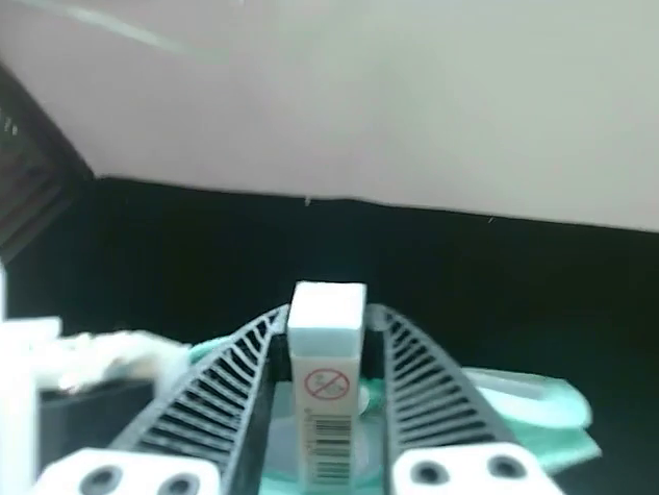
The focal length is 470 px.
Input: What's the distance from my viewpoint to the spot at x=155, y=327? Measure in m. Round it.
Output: 0.48 m.
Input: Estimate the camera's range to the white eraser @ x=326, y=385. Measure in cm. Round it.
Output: 12 cm.
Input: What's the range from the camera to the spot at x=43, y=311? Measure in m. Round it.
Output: 0.54 m.
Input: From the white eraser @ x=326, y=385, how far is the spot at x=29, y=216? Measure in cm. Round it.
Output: 67 cm.
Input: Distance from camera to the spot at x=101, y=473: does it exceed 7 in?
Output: No.
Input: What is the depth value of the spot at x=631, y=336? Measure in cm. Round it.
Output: 31 cm.
